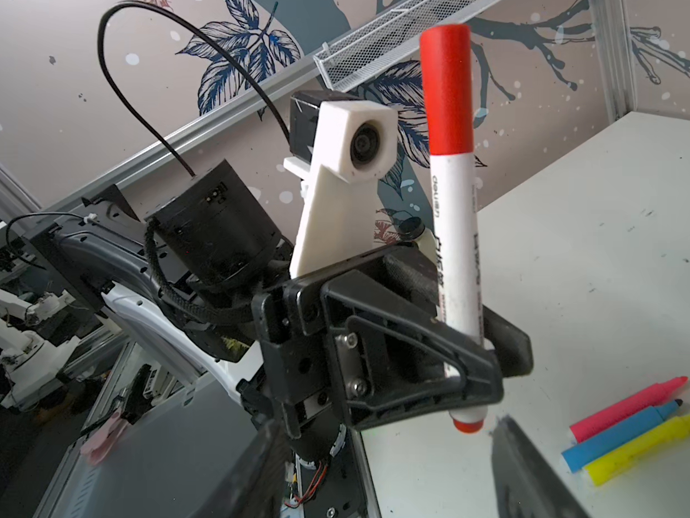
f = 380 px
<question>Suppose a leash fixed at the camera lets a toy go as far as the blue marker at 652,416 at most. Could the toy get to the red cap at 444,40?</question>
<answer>yes</answer>
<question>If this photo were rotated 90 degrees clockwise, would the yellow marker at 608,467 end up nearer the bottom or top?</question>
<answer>bottom</answer>
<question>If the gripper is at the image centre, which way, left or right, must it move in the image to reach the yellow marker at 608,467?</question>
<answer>right</answer>
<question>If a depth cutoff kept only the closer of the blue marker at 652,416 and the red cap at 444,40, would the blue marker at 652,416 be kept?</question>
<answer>no</answer>
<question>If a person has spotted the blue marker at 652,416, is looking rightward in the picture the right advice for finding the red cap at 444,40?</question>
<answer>no</answer>
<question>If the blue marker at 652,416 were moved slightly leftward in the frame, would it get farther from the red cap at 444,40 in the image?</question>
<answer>no</answer>
